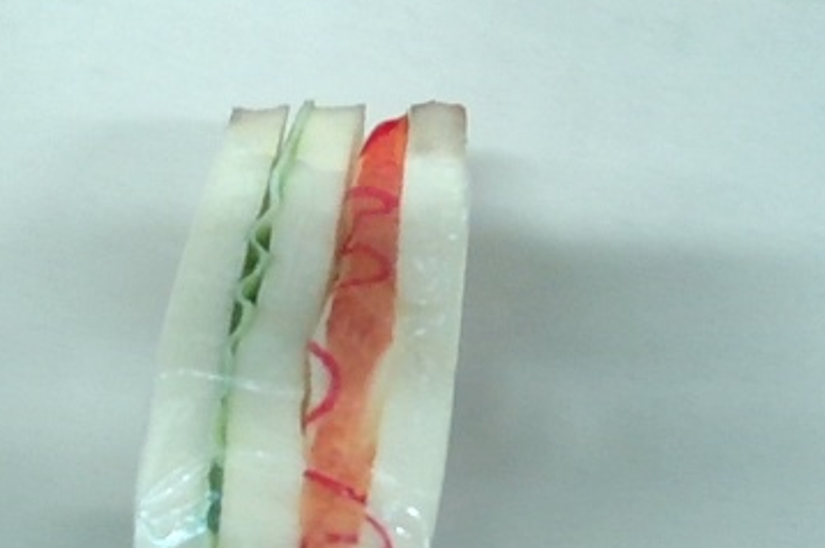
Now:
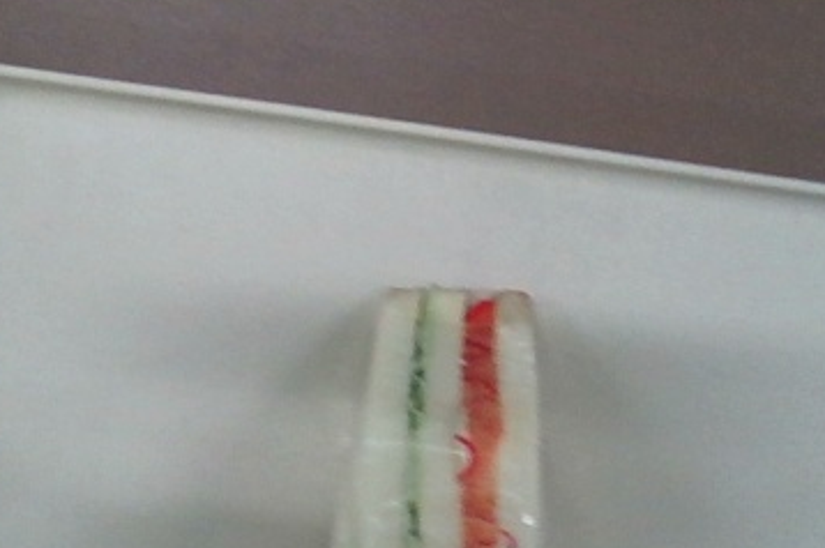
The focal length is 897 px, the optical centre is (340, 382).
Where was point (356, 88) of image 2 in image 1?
out of view
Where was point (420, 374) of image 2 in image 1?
moved
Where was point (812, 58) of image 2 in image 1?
out of view
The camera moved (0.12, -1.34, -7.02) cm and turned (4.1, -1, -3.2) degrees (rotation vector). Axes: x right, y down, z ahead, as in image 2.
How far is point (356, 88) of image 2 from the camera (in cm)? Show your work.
Same point in image 1: out of view, so can't triangulate
Depth ≈ 28.1 cm
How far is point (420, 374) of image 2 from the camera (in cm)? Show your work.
Same point in image 1: it moved, so can't triangulate
Depth ≈ 25.0 cm
